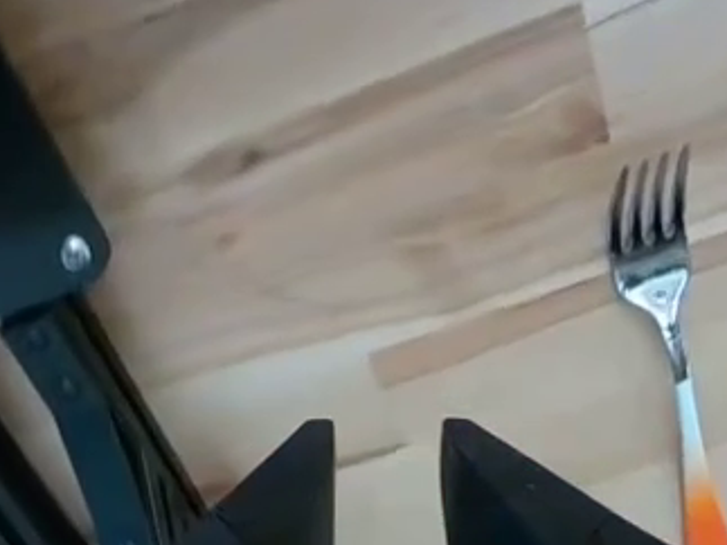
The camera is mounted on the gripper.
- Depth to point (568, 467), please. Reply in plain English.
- Point (568, 467) sits 28.9 cm from the camera.
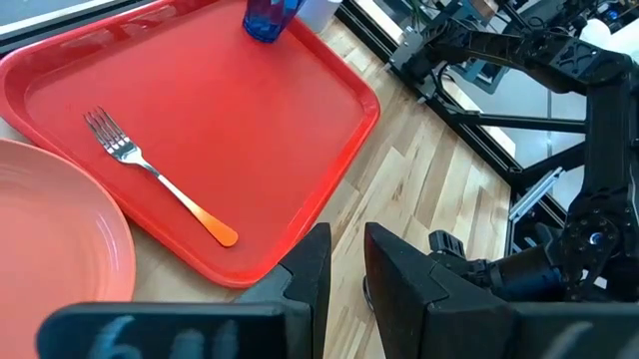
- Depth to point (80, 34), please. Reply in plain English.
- Point (80, 34) sits 36.3 cm from the camera.
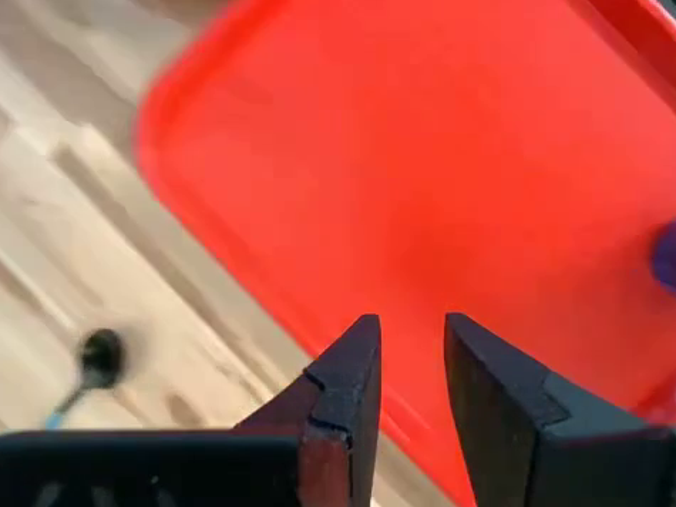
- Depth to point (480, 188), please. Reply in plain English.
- Point (480, 188) sits 34.7 cm from the camera.
